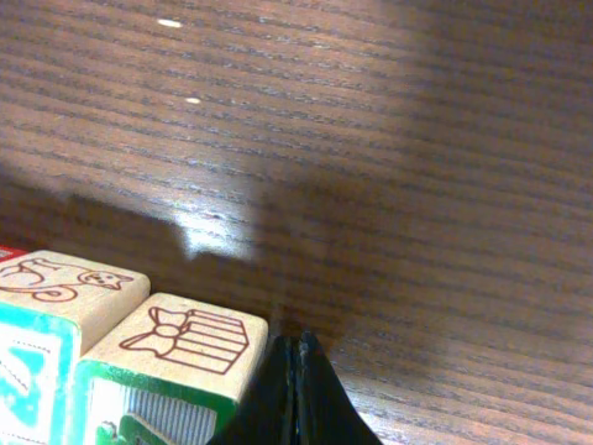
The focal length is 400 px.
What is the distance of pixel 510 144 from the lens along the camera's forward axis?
0.09 m

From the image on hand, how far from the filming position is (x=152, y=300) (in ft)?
0.31

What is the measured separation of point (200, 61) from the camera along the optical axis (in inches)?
3.53

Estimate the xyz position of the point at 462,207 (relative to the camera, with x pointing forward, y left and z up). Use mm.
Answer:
(91, -37, 3)

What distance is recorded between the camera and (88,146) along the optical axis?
94 millimetres

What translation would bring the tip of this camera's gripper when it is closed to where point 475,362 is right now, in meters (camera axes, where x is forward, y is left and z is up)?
(0.001, -0.045, 0.001)

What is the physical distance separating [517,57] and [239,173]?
0.07 m

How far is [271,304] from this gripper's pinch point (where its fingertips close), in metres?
0.01

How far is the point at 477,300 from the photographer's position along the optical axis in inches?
3.70

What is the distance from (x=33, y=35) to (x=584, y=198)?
13.1cm

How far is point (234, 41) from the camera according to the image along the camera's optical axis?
0.09 meters

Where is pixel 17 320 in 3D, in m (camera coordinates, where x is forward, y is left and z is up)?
(0.070, 0.050, -0.018)

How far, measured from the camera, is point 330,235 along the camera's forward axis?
94 millimetres

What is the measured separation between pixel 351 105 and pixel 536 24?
1.64 inches

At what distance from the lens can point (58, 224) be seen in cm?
9.7

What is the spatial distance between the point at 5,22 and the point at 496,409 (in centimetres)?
14.8

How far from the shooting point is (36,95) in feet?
0.31

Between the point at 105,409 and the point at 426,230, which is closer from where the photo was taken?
the point at 105,409

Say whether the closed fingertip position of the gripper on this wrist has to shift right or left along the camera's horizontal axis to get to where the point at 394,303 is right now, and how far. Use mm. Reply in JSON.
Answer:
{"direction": "right", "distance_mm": 26}

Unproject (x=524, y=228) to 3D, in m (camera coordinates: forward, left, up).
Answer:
(0.091, -0.051, -0.001)

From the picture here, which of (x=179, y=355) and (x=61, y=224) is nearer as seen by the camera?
(x=179, y=355)

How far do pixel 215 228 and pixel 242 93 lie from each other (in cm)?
3.2

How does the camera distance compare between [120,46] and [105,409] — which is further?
[120,46]
